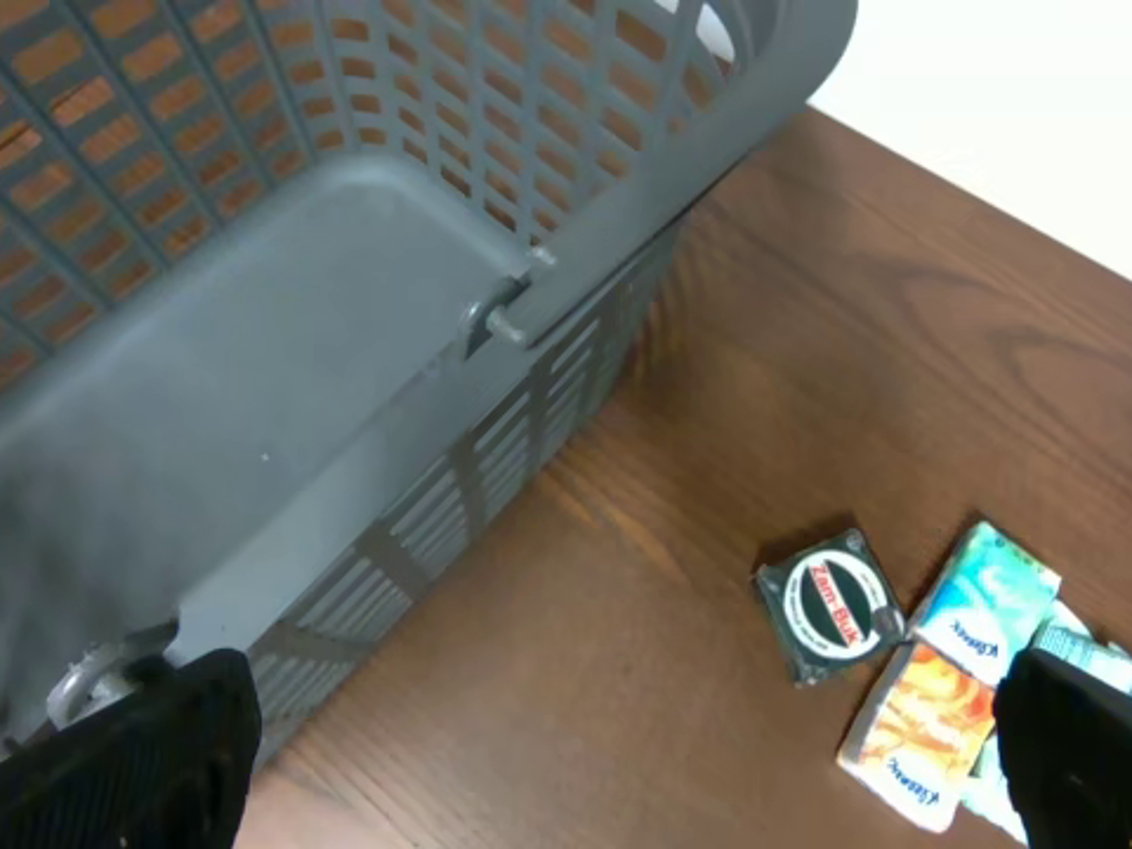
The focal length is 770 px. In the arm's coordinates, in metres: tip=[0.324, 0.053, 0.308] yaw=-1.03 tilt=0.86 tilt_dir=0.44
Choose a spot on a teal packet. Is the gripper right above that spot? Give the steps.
Teal packet: pixel (984, 609)
Where the gripper would land: (546, 737)
Offset right in the picture ≈ 0.225 m
Offset up in the picture ≈ 0.062 m
Picture right, in the arm's axes = (cos(yaw), sin(yaw)) = (cos(-1.03), sin(-1.03)) = (0.515, -0.857)
Picture up, in the arm's axes = (-sin(yaw), cos(yaw)) = (0.857, 0.515)
Move = offset right * picture right + offset up * picture up = 0.225 * (0.515, -0.857) + 0.062 * (0.857, 0.515) = (0.169, -0.161) m
New position = tip + move = (0.324, 0.053) + (0.169, -0.161) = (0.493, -0.108) m
Length of the move = sqrt(0.169^2 + (-0.161)^2) = 0.233 m
Lined up (within 0.02 m)? 0.233 >= 0.02, so no
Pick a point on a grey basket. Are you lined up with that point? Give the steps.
Grey basket: pixel (272, 227)
Where the gripper would land: (546, 737)
Offset right in the picture ≈ -0.174 m
Offset up in the picture ≈ 0.277 m
Picture right, in the arm's axes = (cos(yaw), sin(yaw)) = (cos(-1.03), sin(-1.03)) = (0.515, -0.857)
Picture up, in the arm's axes = (-sin(yaw), cos(yaw)) = (0.857, 0.515)
Move = offset right * picture right + offset up * picture up = -0.174 * (0.515, -0.857) + 0.277 * (0.857, 0.515) = (0.148, 0.292) m
New position = tip + move = (0.324, 0.053) + (0.148, 0.292) = (0.472, 0.345) m
Length of the move = sqrt(0.148^2 + 0.292^2) = 0.327 m
Lined up (within 0.02 m)? 0.327 >= 0.02, so no
